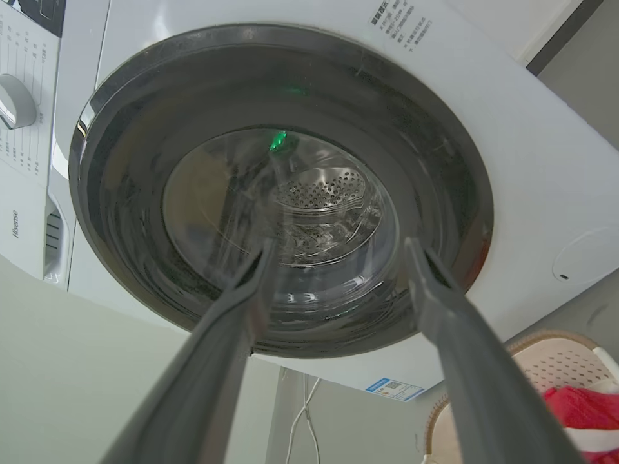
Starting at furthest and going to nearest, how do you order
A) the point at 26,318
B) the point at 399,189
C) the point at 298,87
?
the point at 26,318
the point at 399,189
the point at 298,87

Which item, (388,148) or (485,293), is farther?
(485,293)

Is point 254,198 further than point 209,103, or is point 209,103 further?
point 254,198

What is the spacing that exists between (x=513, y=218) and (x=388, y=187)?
180 millimetres

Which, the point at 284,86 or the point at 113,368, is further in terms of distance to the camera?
the point at 113,368

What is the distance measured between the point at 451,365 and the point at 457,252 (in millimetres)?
329

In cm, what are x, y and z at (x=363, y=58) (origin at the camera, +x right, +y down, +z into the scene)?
(4.1, -13.5, 24.0)

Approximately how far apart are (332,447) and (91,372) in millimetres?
861

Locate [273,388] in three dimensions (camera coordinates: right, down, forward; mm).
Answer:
(-163, 696, 1427)

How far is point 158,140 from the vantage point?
1.079ft

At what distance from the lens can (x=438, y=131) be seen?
0.27 m

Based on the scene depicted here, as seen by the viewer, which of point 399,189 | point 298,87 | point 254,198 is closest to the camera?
point 298,87

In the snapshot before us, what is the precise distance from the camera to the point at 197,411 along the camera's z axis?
6.3 centimetres

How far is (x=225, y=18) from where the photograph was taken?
0.905 ft

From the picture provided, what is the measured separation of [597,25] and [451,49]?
0.77m

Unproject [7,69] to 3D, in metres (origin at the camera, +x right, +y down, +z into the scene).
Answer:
(-0.330, -0.177, 0.351)

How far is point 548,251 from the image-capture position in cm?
41.7

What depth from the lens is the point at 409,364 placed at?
615mm

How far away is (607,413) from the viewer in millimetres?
363

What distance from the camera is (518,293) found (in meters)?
0.48

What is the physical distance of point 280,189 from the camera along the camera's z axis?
0.43 m

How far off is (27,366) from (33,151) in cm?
106.9

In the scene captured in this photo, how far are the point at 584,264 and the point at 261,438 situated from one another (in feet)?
4.57
